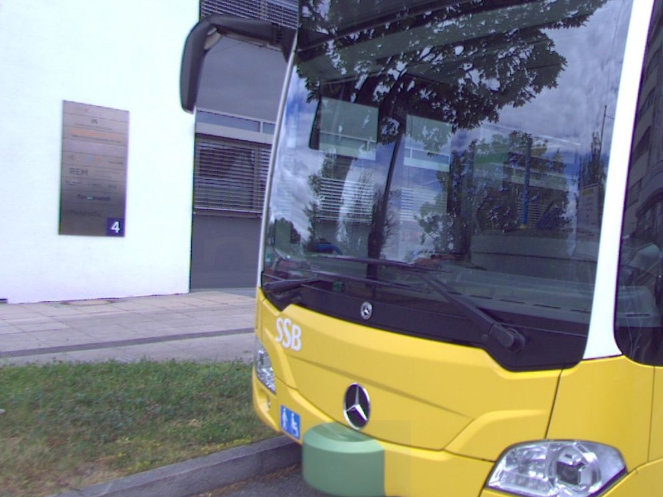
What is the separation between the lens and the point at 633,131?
7.20ft

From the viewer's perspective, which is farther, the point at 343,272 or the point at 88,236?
the point at 88,236

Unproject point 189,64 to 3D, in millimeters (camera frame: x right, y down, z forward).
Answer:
(-779, -991, 3841)

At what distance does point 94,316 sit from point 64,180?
9.19 feet

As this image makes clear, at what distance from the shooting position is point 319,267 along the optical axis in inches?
136

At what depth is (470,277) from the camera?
2.74 m

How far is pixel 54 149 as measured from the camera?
35.4 ft

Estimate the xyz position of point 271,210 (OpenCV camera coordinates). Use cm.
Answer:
(-34, -21, 396)

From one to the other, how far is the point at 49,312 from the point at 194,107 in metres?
6.35

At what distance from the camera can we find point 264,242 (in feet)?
13.1

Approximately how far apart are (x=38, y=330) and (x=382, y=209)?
16.6 ft

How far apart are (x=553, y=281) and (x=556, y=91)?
2.96 m

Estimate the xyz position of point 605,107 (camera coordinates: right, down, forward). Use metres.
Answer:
(0.96, -0.48, 2.21)

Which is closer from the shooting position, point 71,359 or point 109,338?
point 71,359

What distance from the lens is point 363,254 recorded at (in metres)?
3.07

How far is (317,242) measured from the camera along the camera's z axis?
4.26m

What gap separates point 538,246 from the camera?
5.39 meters

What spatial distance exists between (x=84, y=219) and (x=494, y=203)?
369 inches

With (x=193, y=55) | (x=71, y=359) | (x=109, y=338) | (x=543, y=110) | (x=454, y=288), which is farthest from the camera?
(x=109, y=338)

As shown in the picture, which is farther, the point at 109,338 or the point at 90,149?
the point at 90,149

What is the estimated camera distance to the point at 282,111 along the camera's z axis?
400cm

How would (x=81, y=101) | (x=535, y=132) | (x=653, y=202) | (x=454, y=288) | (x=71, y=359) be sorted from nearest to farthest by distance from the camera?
(x=653, y=202), (x=454, y=288), (x=535, y=132), (x=71, y=359), (x=81, y=101)

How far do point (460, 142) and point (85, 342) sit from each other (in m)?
4.63
